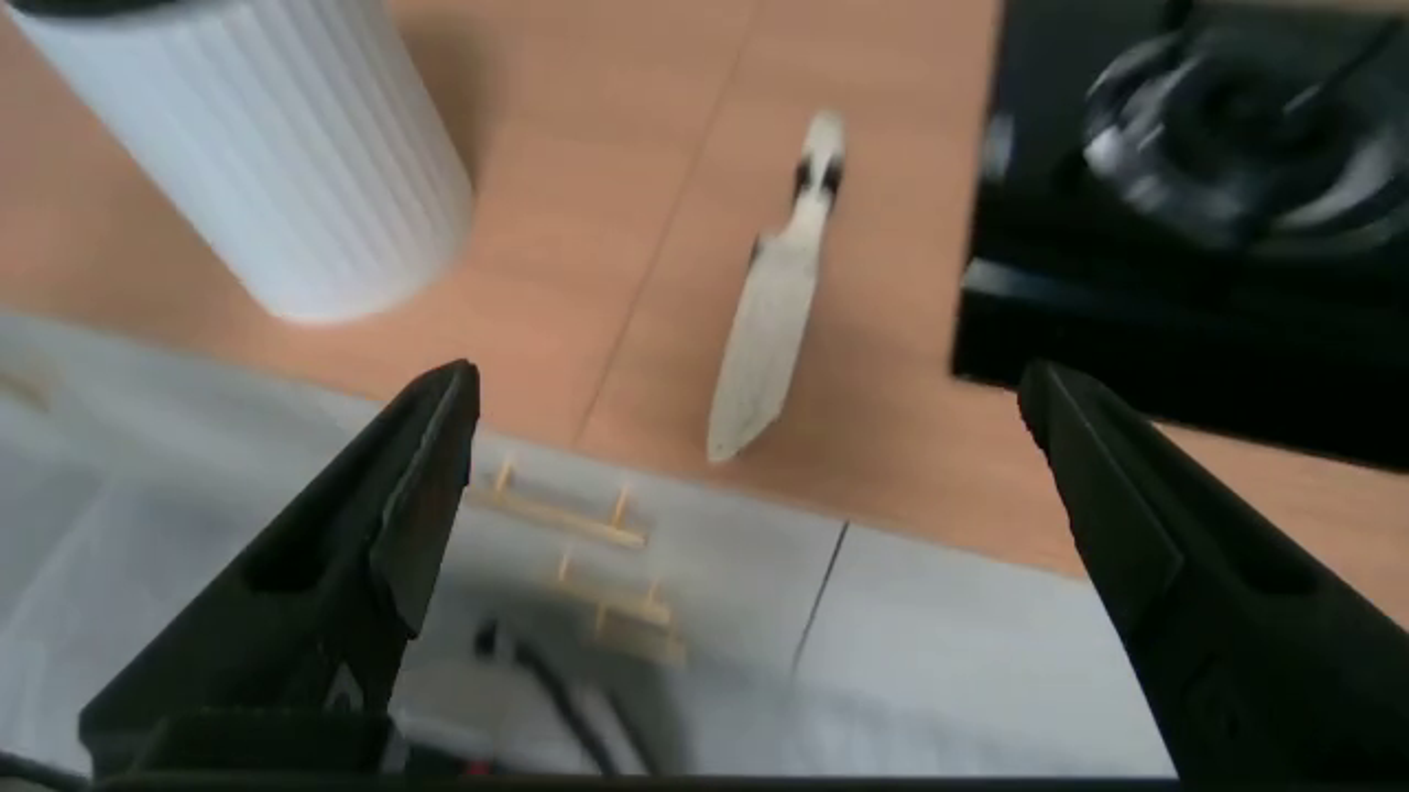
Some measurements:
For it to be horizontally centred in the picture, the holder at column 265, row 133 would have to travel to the right.
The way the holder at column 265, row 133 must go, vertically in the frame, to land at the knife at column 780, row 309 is down.
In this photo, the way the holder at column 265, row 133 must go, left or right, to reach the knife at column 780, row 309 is right.
